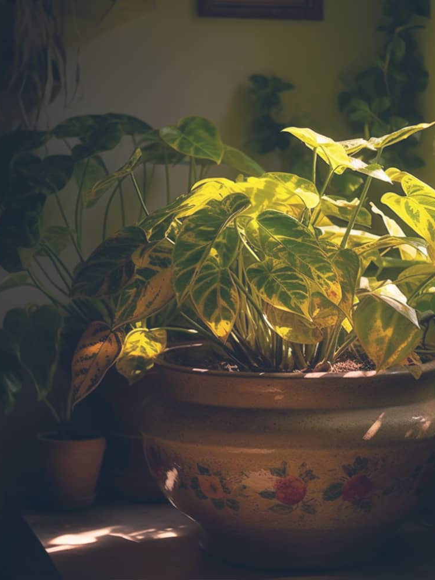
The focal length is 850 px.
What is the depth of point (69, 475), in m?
1.55
